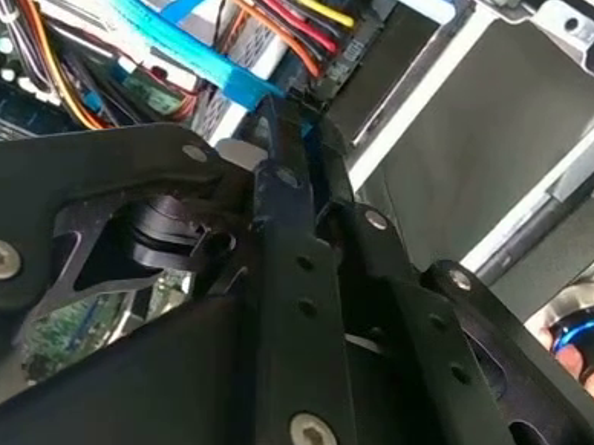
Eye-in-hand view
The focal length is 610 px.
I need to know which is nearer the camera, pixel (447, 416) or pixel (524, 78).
Pixel (447, 416)
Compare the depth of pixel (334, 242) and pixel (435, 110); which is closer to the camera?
Pixel (334, 242)
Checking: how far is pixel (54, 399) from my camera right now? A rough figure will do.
62 mm
